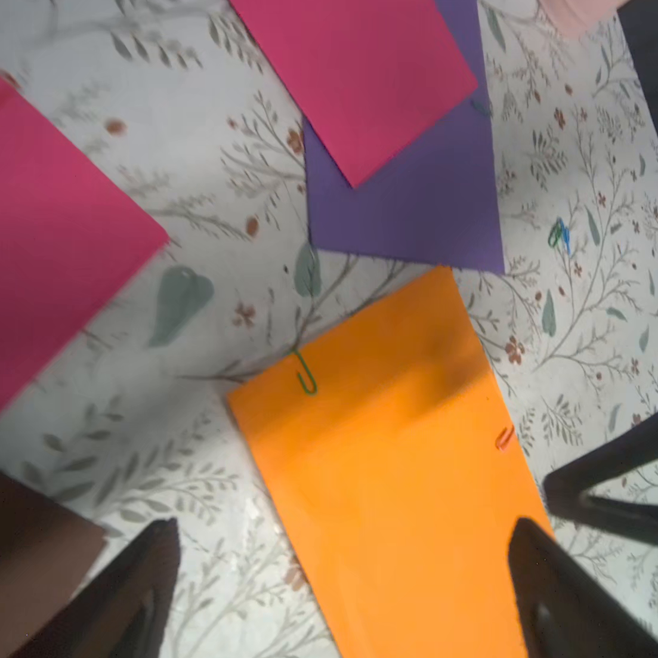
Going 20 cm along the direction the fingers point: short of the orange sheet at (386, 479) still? No.
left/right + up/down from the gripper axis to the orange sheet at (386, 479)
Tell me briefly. Move 2.3 cm to the right and 6.9 cm down.
